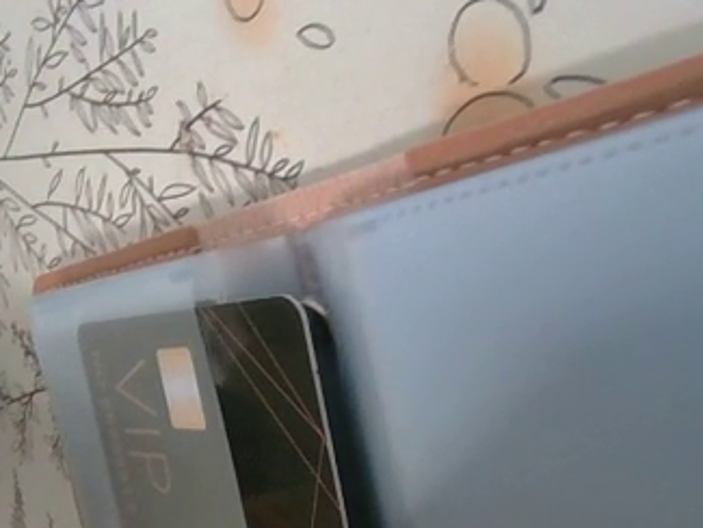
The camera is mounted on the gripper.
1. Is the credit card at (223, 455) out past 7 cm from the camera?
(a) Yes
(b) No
a
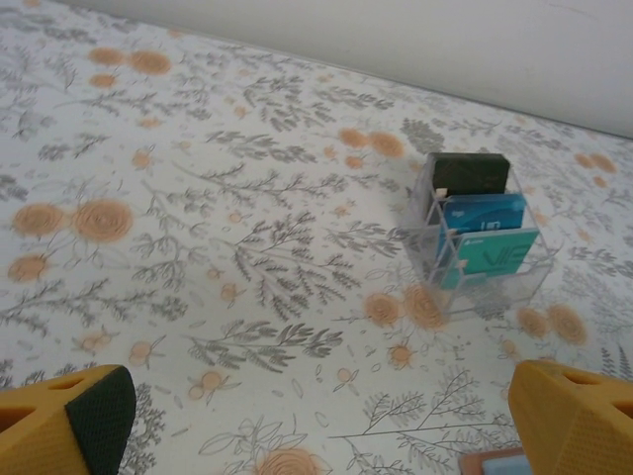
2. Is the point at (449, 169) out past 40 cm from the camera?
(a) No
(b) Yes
a
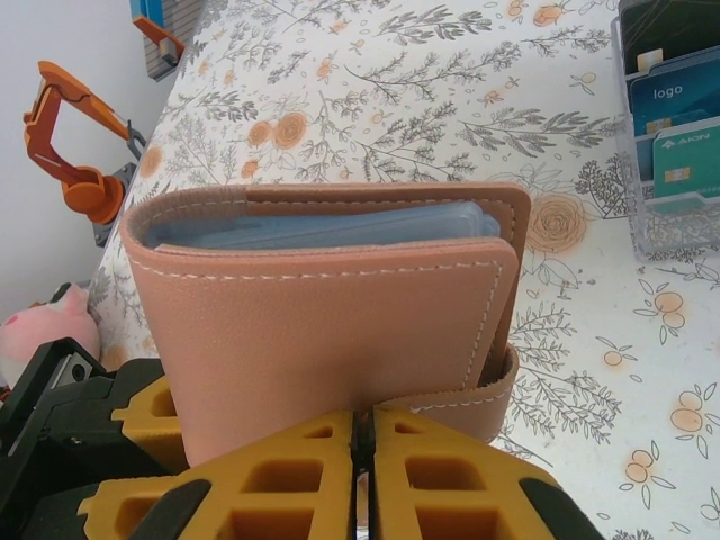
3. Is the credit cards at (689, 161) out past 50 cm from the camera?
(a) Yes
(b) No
b
